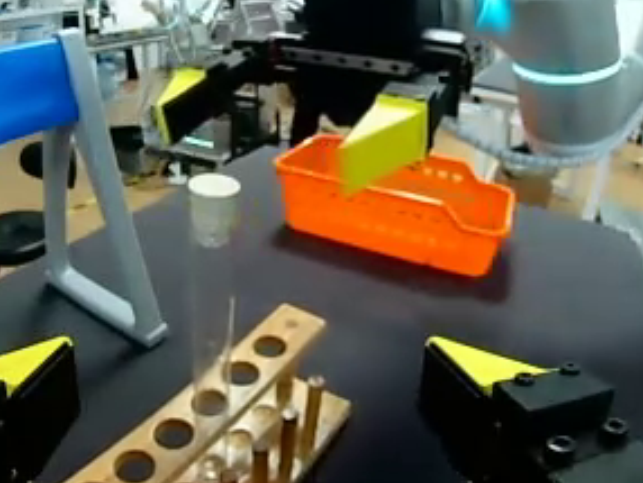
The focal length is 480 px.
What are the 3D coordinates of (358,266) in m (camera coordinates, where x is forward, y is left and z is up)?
(0.555, -0.043, -0.029)

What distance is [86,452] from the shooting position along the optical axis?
300mm

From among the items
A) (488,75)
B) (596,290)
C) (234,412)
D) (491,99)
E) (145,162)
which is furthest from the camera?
(145,162)

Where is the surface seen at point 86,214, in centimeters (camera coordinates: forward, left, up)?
(219.9, 117.5, 11.2)

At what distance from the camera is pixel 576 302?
502 millimetres

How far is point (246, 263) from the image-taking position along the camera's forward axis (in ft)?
1.784

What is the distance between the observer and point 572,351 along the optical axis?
1.405ft

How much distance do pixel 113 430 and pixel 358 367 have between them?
0.211 meters

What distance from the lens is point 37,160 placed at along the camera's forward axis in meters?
1.372

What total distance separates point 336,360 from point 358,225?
19.7 cm

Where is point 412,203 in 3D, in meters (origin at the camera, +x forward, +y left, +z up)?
(0.518, -0.100, 0.040)

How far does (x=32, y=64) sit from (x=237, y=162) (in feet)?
1.755

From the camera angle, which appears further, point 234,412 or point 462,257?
point 462,257

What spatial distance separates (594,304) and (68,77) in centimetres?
58.5

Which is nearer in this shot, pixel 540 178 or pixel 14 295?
pixel 14 295

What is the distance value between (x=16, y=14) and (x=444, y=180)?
4.489m

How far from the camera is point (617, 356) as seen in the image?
420 millimetres

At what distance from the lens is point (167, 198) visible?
66.9 centimetres

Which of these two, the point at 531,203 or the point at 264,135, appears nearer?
the point at 531,203

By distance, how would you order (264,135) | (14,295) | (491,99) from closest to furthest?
(14,295) < (491,99) < (264,135)

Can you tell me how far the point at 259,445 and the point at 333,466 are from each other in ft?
0.314

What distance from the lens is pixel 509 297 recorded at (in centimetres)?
50.9

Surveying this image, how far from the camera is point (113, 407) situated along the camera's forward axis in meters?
0.341
